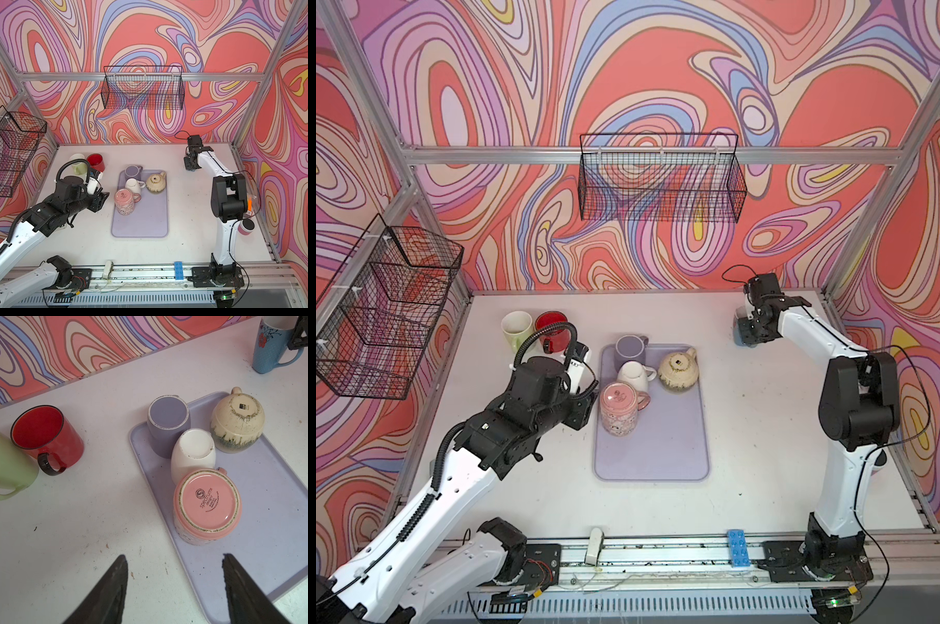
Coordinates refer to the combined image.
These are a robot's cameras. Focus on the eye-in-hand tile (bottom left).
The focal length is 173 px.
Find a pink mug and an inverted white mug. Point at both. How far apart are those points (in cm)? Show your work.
Pink mug: pixel (207, 503), depth ≈ 21.5 cm
Inverted white mug: pixel (192, 449), depth ≈ 25.8 cm
Difference across the image ≈ 6.8 cm
Depth difference = 25.8 − 21.5 = 4.3 cm
Straight-line distance = √(difference across the image² + depth difference²) = √(6.8² + 4.3²) = 8.0 cm
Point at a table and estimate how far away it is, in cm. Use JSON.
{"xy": [87, 529], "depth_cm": 31.3}
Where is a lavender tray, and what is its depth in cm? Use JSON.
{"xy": [301, 529], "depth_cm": 30.9}
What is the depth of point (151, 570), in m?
0.29
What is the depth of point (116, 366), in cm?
51.3
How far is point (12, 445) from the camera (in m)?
0.29
